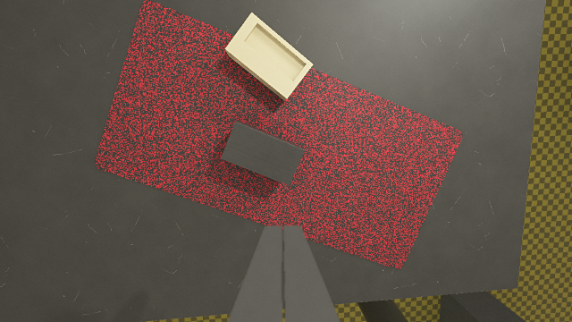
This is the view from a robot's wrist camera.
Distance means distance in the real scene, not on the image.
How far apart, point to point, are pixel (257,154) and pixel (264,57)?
15 cm
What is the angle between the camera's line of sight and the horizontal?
80°
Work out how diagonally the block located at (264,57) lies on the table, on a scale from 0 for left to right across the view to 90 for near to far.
38°
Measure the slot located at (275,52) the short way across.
3 cm
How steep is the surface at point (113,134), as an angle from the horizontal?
0°
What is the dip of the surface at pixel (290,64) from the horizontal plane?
0°
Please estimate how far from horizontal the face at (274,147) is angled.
0°
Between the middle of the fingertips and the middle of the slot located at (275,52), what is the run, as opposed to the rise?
14 cm
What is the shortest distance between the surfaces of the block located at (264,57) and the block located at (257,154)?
6 cm
